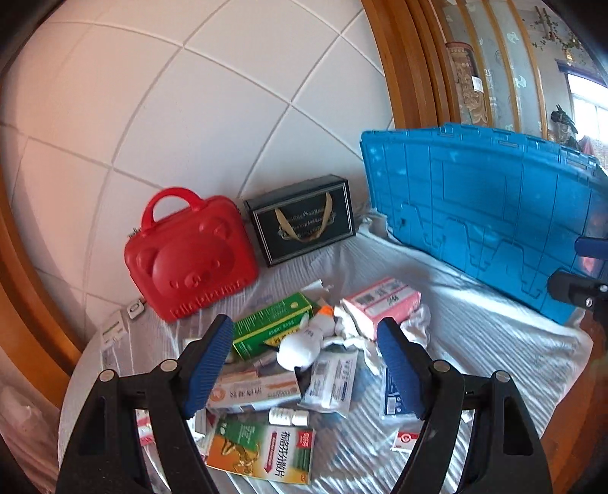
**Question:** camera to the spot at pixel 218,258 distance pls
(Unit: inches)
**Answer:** 18.9in.

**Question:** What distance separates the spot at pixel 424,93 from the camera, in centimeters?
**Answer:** 69.1cm.

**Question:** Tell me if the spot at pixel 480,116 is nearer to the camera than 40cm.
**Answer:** Nope.

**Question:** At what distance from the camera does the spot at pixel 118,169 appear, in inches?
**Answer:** 18.8in.

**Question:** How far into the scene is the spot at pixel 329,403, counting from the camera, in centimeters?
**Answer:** 27.7cm.

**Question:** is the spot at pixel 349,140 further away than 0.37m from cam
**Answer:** Yep.

